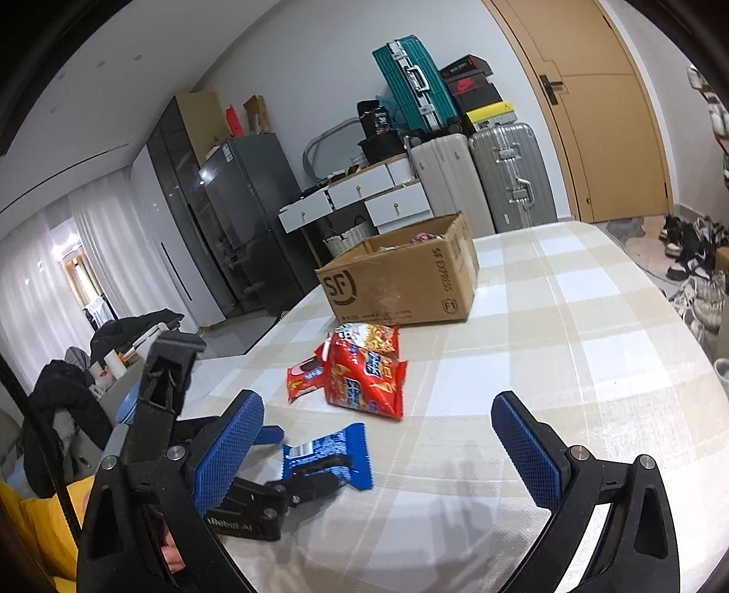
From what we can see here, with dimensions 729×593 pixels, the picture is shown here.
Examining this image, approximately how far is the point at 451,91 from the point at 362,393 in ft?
5.754

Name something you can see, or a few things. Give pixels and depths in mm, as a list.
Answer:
- fridge [246,224]: 2104 mm
- round table [570,329]: 264 mm

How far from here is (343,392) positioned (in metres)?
0.292

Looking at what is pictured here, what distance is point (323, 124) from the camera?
1.892m

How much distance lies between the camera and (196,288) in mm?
2982

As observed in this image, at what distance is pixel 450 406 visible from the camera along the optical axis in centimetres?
25.5

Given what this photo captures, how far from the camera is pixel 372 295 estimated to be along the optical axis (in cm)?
40.3

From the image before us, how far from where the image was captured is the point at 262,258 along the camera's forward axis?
7.396ft

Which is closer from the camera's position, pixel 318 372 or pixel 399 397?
pixel 399 397

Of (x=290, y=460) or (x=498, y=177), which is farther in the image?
(x=498, y=177)

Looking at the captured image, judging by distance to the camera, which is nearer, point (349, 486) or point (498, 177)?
point (349, 486)

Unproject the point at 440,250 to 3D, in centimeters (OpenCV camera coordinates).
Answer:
(7.5, -7.8, 32.1)

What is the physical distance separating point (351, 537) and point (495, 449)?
0.136 metres

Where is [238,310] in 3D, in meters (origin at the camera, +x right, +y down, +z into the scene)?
(-1.582, -0.063, 2.911)

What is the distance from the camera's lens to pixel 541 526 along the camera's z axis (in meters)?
0.123

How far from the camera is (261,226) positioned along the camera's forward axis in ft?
6.751

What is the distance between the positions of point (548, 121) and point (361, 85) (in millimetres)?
1416

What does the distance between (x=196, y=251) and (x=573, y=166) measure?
3.680m
